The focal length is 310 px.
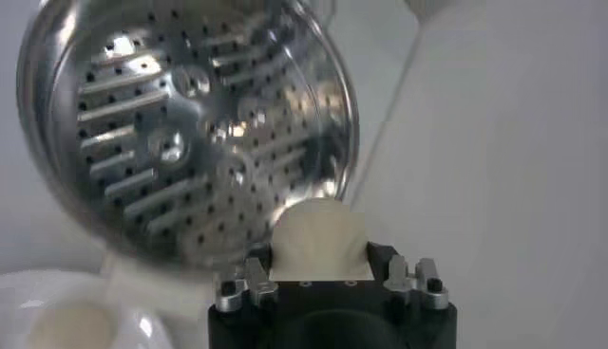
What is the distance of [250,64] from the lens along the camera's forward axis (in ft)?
1.225

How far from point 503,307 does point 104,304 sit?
0.470 metres

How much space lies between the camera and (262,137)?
0.373m

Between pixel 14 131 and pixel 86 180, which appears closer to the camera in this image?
pixel 86 180

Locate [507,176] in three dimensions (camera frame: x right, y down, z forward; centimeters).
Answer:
(26.9, -0.5, 41.5)

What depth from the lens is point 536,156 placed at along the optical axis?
0.401 meters

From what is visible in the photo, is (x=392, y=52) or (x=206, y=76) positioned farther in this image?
(x=392, y=52)

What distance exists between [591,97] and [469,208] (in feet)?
0.651

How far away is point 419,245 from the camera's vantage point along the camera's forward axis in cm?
46.4

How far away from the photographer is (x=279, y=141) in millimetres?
383

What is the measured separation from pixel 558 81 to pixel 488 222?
22.8 cm

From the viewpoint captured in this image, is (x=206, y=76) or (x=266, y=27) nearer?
(x=206, y=76)

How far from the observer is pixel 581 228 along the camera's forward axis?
32.5 cm

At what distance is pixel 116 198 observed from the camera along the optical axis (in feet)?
0.952

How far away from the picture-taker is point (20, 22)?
381 mm

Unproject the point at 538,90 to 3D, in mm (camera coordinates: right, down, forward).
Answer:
(336, -130, 449)

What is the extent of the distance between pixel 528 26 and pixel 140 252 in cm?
67.0
